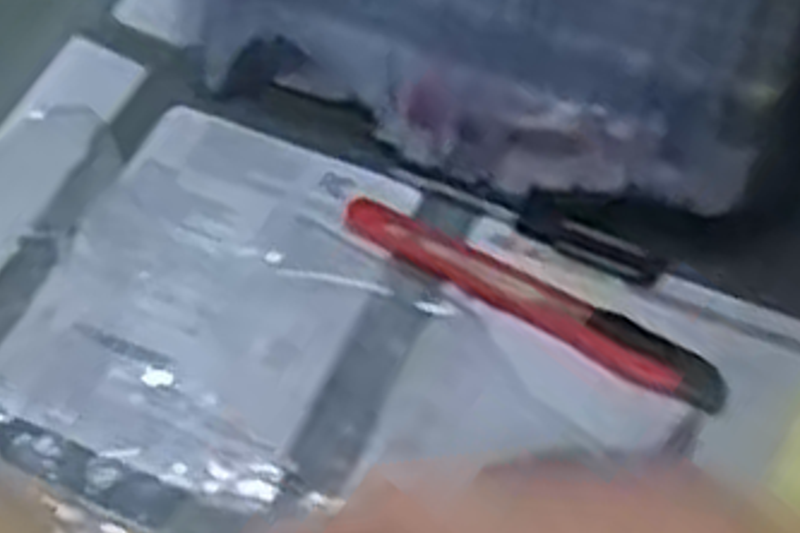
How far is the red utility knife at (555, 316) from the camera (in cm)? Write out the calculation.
Opposite edges: (348, 201), (722, 399)
Physical span across the view ≈ 12.7 cm
Apparent span = √((722 - 348)² + (399 - 201)²) = 423 px
Focal length ≈ 1650 px
Depth = focal length × physical span / apparent span = 1650 × 12.7 / 423 = 49.5 cm
